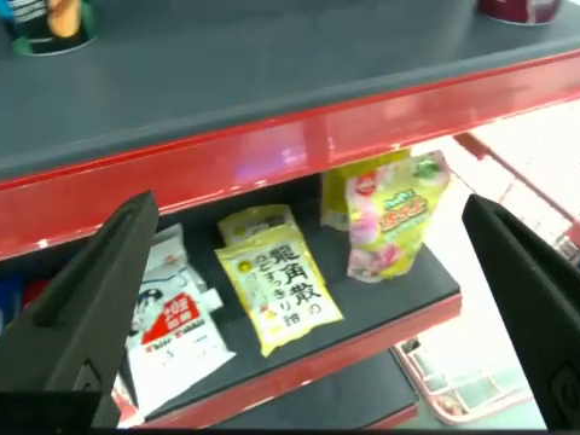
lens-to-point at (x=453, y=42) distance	12 inches
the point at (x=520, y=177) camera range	21 inches
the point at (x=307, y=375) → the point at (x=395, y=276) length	8 inches
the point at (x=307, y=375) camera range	23 inches
